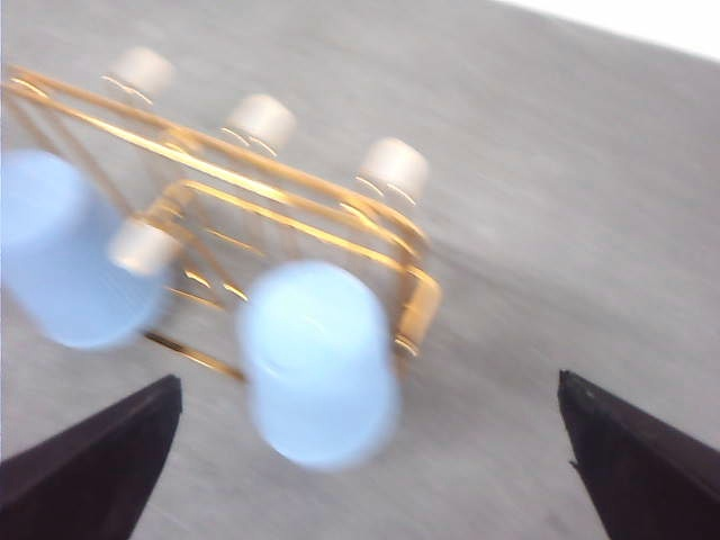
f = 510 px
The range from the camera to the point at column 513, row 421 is 335 mm.
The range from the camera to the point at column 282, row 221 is 409 mm.
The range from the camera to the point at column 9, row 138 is 452 mm.
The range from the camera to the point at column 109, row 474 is 87 mm.
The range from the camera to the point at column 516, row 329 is 365 mm.
